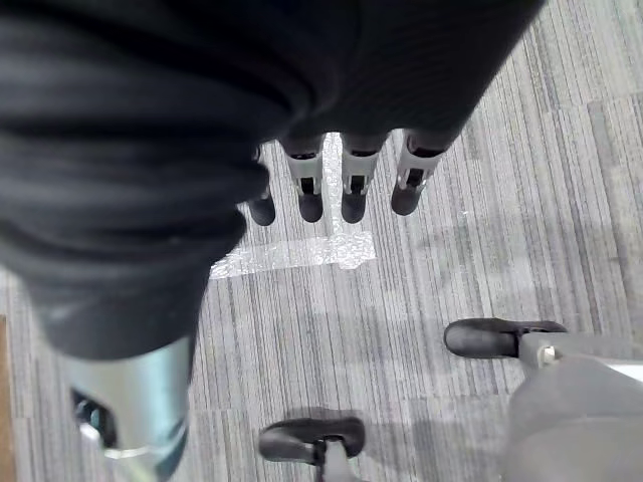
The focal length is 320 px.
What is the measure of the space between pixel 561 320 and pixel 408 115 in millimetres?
614

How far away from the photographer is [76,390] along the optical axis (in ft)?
0.261

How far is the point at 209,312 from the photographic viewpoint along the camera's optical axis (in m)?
0.666

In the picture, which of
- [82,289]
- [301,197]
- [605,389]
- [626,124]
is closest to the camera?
[82,289]

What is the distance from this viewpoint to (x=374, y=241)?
23.18 inches

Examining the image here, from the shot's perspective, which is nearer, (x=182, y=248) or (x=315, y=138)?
(x=182, y=248)

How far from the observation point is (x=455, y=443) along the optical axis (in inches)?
22.26

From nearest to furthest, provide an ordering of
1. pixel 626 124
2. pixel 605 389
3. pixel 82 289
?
pixel 82 289
pixel 605 389
pixel 626 124

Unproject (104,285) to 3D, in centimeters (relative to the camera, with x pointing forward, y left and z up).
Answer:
(6.3, 4.0, -0.6)

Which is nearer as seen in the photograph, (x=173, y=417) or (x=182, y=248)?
(x=182, y=248)

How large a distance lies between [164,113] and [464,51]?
2.46 inches

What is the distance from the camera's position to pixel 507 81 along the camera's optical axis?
568 millimetres

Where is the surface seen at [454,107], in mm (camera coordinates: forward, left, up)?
(89, -42, 42)

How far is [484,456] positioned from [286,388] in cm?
36.9

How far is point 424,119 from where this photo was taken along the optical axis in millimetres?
94

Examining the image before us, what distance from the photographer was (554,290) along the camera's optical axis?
53.6 cm

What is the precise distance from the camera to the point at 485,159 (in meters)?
0.565

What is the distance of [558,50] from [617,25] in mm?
105

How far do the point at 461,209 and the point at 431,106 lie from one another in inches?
21.14

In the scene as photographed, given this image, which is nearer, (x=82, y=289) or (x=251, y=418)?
(x=82, y=289)

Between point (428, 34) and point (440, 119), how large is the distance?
0.035 metres

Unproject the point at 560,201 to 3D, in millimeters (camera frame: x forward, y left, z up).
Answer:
(542, -433, 95)

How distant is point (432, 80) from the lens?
3.03 inches
